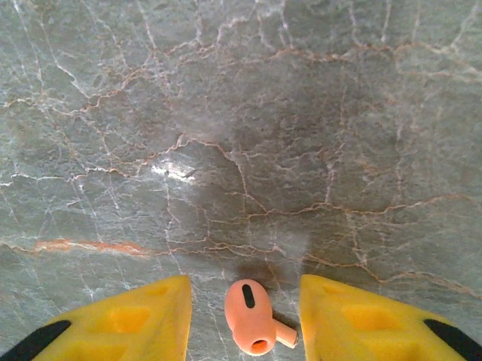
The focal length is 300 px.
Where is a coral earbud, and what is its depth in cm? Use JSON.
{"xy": [248, 311], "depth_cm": 9.1}
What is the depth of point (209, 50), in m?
0.07
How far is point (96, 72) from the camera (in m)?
0.08
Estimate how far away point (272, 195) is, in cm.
8.5
